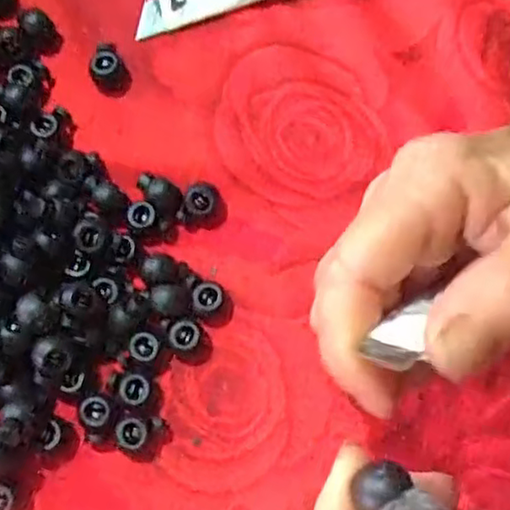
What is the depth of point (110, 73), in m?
0.290
